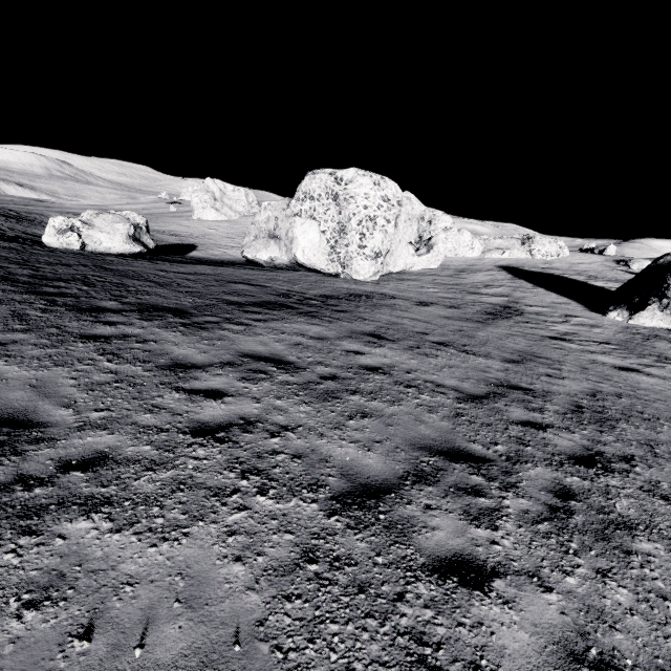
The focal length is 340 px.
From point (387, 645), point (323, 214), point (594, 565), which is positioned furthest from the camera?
point (323, 214)

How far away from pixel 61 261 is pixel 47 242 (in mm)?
6837

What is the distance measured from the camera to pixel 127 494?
3.27 metres

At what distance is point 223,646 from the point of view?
224 centimetres

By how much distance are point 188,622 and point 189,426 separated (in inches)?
96.6

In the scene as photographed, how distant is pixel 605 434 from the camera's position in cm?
648

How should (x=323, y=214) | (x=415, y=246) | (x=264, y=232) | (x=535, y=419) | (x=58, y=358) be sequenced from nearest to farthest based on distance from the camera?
(x=58, y=358) → (x=535, y=419) → (x=323, y=214) → (x=264, y=232) → (x=415, y=246)

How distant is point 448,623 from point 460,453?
2581 millimetres

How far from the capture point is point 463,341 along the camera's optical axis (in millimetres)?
11648

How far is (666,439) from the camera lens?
6.74m

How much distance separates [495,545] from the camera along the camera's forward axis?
11.3ft

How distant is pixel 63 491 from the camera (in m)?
3.18

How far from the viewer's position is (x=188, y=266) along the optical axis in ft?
65.7

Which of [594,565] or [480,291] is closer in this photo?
[594,565]

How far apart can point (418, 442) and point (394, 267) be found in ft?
78.0

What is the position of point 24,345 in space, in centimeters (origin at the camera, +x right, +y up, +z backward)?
(-549, -18, -593)

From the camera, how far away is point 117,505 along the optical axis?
312cm

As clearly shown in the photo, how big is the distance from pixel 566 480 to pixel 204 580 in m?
4.82

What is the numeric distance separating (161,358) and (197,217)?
64558 mm

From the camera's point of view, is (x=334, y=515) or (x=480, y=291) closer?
(x=334, y=515)

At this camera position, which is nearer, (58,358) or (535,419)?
(58,358)

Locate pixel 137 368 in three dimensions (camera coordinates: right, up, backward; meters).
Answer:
(-3.42, -0.57, -5.80)

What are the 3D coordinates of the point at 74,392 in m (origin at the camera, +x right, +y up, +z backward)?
(-3.71, -0.81, -4.78)
